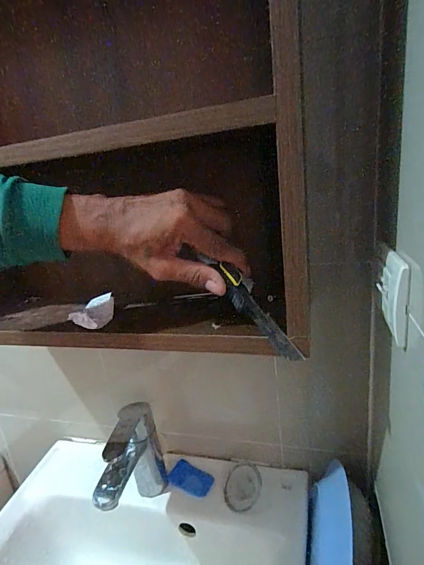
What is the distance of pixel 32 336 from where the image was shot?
0.41 m

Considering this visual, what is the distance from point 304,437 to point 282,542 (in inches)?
5.43

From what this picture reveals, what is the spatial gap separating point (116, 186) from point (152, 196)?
4.9cm

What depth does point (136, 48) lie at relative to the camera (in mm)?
433

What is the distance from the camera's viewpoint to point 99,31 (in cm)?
41.8

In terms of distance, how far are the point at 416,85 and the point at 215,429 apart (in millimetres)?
575

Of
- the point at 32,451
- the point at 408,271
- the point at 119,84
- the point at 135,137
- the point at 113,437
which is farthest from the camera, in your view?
the point at 32,451

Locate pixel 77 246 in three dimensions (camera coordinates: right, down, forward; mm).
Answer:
(-136, -37, 341)

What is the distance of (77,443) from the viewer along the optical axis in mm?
641

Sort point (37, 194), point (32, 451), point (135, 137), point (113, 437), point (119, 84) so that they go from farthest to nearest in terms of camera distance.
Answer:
point (32, 451) > point (119, 84) > point (113, 437) > point (37, 194) > point (135, 137)

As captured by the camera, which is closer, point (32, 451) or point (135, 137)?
point (135, 137)

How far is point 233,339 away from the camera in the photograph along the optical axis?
337 mm

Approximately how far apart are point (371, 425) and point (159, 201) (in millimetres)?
417

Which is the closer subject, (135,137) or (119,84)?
(135,137)

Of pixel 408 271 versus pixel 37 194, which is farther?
pixel 37 194

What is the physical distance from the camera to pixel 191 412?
1.933 ft

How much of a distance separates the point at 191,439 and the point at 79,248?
0.40 metres

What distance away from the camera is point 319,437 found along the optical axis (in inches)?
20.24

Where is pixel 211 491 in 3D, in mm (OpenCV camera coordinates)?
(0, 326, 521)

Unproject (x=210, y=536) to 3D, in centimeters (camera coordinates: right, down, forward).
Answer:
(-0.3, 37.9, 50.1)

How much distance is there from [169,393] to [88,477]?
194mm

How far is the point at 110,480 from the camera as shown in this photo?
17.22 inches

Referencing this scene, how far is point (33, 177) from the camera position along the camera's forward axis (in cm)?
34.5
